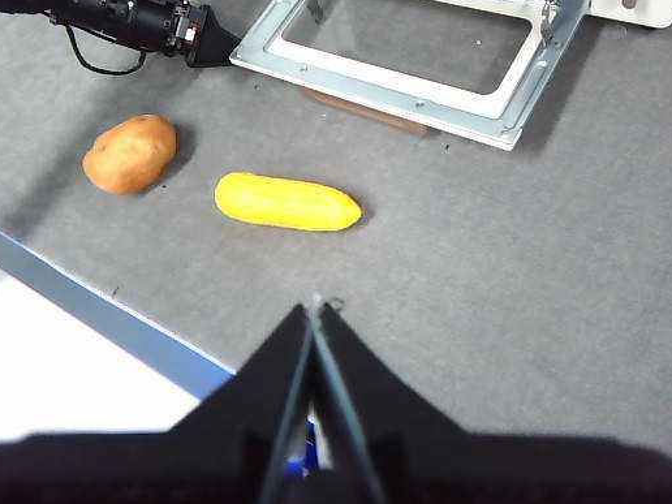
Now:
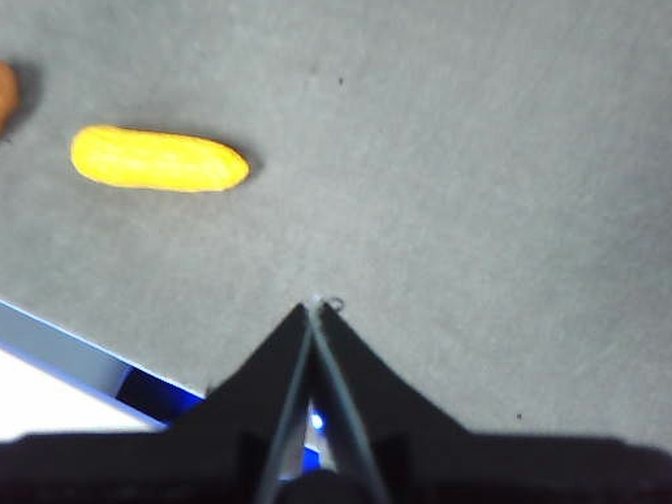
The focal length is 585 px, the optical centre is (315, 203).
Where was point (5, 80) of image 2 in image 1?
[169, 135]
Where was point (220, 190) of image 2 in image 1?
[335, 231]
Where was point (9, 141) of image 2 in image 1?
[164, 185]
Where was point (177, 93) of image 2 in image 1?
[304, 152]
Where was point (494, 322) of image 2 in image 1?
[588, 368]
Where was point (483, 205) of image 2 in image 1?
[579, 258]
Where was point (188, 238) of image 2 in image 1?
[303, 272]
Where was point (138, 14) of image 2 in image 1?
[278, 90]
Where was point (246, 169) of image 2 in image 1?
[359, 213]
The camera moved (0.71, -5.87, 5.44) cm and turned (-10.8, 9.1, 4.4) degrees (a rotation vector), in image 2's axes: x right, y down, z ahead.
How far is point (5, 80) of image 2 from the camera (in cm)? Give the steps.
Same point in image 1: (169, 135)
Lens distortion: small
Without the rotation = (169, 135) rotated by (10.8, -9.1, -4.4) degrees = (47, 28)
Parallax in y = 28 - 80 = -52 px
Pixels from centre = 28 - 203 = -175 px
Depth = (focal length * move down - pixels from centre * move ahead) / parallax = (585 * (-5.87) - (-175) * 5.44) / (-52) = (-3433.95 - (-952)) / (-52) = -2481.95 / (-52) = 47.7 cm
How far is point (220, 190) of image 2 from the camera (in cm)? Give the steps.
Same point in image 1: (335, 231)
Lens distortion: small
Without the rotation = (335, 231) rotated by (10.8, -9.1, -4.4) degrees = (239, 122)
Parallax in y = 122 - 190 = -68 px
Pixels from centre = 122 - 203 = -81 px
Depth = (focal length * move down - pixels from centre * move ahead) / parallax = (585 * (-5.87) - (-81) * 5.44) / (-68) = (-3433.95 - (-440.64)) / (-68) = -2993.31 / (-68) = 44.0 cm
